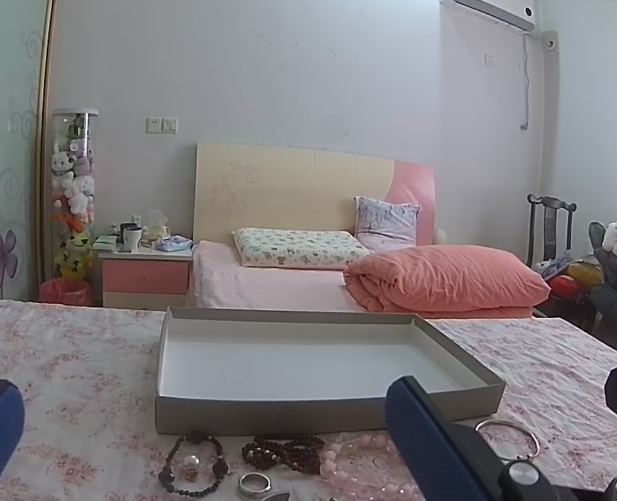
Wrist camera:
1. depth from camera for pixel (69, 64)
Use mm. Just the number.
2021
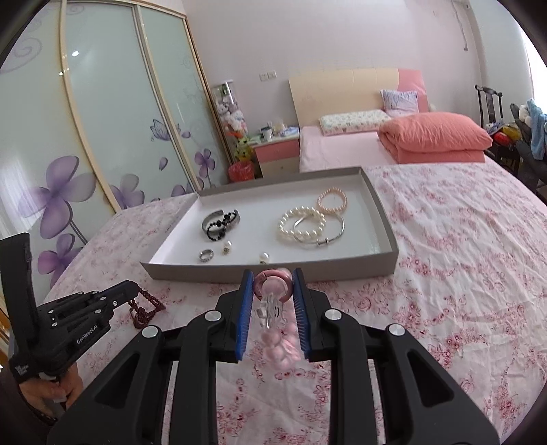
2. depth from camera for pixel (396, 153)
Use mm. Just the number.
1033
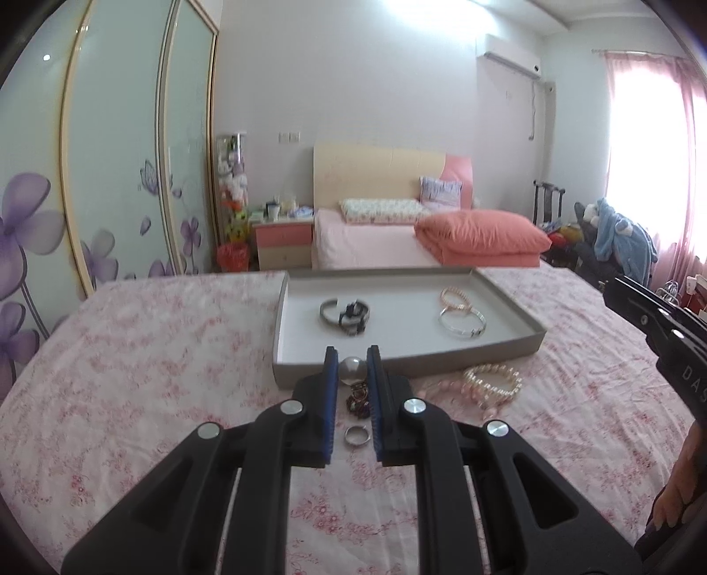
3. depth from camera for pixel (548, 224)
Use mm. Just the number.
2049
